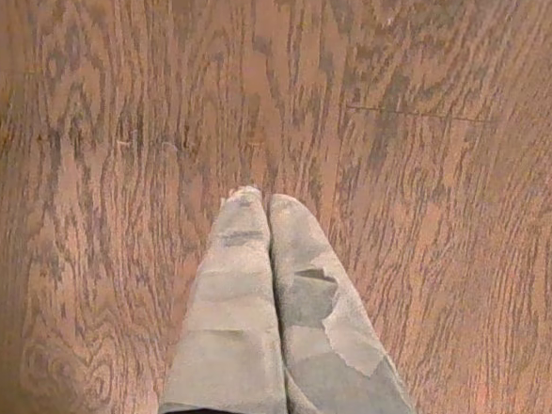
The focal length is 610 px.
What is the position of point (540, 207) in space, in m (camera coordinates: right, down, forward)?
(0.223, 0.001, 0.546)

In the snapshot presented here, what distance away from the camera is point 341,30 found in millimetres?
503

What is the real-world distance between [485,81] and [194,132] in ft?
0.797

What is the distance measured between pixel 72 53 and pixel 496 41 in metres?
0.342

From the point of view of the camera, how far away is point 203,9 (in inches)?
19.16

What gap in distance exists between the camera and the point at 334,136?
1.682ft

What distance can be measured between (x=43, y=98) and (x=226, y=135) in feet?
0.497

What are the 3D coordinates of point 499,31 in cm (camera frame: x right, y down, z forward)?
(17.8, -14.1, 51.9)

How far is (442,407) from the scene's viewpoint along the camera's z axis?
1.832 feet

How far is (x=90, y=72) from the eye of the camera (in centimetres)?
48.1

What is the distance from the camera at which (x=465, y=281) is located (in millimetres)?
545

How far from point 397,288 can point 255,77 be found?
217mm

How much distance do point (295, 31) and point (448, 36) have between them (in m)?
0.124

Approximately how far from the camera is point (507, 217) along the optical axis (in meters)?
0.543

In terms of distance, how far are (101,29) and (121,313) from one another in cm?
23.5

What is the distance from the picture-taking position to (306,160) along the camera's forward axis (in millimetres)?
512

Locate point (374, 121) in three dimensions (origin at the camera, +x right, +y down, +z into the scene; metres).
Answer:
(0.079, -0.069, 0.516)

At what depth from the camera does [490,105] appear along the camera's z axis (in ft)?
1.729
